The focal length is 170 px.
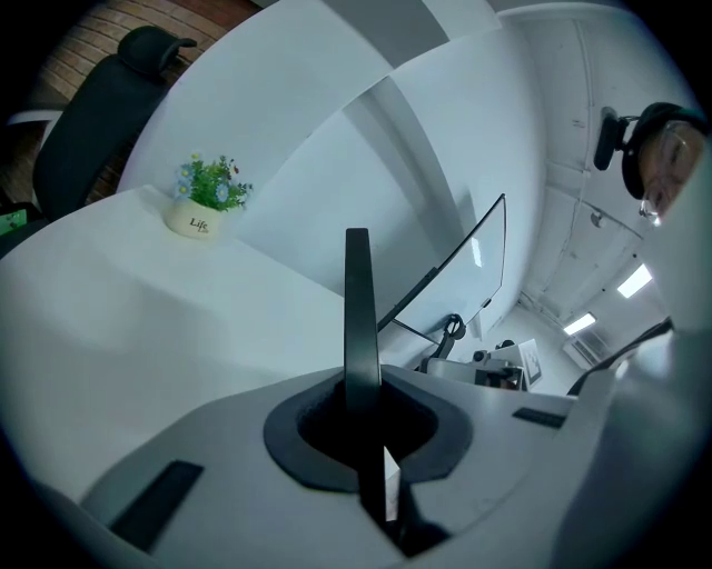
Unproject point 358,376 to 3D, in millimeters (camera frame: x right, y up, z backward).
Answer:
(1, -45, -76)

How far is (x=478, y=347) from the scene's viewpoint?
12.225 ft

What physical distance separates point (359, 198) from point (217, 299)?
0.660m

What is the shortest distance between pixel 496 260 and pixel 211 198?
1521 mm

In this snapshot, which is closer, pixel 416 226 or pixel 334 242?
pixel 334 242

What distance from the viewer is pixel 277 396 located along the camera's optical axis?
0.061m

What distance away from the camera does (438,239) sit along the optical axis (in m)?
1.051

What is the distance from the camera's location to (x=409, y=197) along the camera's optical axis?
0.789 metres

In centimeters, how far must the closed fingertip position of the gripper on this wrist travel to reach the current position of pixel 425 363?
10.2

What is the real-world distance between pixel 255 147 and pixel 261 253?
30.7 cm

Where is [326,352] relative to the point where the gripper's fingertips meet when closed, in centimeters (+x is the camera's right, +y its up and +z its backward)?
(-7.8, -10.3, -24.8)

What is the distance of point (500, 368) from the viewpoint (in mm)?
156

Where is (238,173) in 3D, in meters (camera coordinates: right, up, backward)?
(-0.259, 0.240, -0.282)

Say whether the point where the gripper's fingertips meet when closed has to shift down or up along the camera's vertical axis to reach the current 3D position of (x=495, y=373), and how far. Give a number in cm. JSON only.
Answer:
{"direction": "down", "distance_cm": 5.2}

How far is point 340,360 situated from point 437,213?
3.195 ft

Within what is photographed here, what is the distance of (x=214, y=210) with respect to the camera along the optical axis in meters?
0.273

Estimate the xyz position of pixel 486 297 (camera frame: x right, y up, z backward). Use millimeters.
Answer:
(1217, -131, -1353)

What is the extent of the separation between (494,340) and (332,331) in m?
5.029

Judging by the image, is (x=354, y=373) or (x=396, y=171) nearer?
(x=354, y=373)

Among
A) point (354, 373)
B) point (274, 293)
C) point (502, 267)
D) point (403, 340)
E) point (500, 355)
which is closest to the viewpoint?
point (354, 373)

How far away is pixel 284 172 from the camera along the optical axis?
512 mm

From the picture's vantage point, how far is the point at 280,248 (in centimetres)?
67.1

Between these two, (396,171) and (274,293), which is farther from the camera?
(396,171)

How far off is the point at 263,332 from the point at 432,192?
989mm

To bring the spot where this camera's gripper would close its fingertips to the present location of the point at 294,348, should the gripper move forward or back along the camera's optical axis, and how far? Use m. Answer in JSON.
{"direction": "forward", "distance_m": 0.184}

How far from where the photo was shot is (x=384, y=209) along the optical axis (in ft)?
2.538

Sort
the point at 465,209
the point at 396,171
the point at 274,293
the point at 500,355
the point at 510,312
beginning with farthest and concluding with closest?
the point at 510,312 > the point at 465,209 > the point at 396,171 > the point at 274,293 > the point at 500,355
